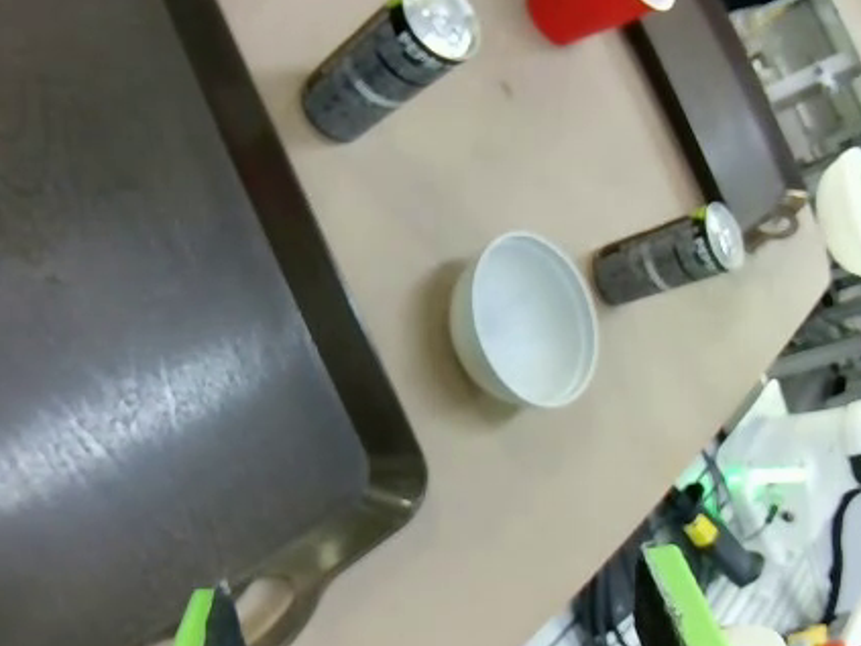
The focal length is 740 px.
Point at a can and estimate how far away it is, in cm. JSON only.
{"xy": [424, 33], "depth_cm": 35.8}
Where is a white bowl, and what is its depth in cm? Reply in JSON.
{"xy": [522, 320], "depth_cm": 50.4}
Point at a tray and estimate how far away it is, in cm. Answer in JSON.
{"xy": [121, 402], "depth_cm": 32.8}
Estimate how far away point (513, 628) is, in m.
0.441
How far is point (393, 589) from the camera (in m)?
0.397
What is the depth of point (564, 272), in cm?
48.9
